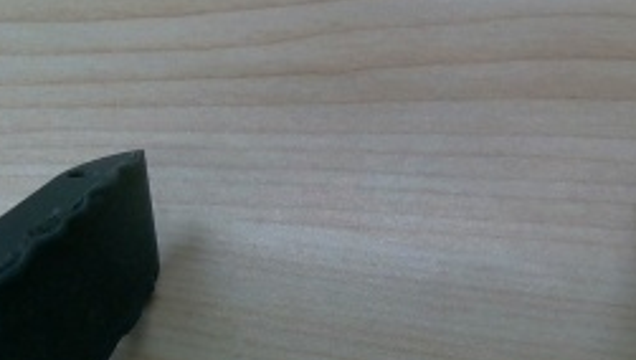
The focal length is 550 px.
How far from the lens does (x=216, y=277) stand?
100 millimetres

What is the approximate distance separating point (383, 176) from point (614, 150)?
0.148 ft

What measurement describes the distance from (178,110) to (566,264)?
0.080m

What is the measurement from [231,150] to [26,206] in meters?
0.043

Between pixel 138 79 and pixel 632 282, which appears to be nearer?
pixel 632 282

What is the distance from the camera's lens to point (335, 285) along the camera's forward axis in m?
0.097

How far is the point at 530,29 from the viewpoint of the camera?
113 millimetres

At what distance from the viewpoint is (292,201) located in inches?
4.10

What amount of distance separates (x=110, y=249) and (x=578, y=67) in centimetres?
9.3

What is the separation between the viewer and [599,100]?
10.5cm

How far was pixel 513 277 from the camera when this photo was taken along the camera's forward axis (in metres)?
0.094

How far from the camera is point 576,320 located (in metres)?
0.091

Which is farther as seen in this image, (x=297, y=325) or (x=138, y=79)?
(x=138, y=79)

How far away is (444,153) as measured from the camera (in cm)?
10.4

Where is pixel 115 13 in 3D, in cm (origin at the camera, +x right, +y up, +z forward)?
(-4.5, 3.7, 12.5)

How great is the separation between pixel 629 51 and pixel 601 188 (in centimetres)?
3.3

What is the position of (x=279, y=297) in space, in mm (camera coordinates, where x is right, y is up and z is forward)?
(-6, -20, 98)

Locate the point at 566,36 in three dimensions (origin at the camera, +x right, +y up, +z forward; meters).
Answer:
(0.053, 0.031, 0.111)

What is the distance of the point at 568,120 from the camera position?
0.104m

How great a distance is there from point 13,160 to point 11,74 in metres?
0.021
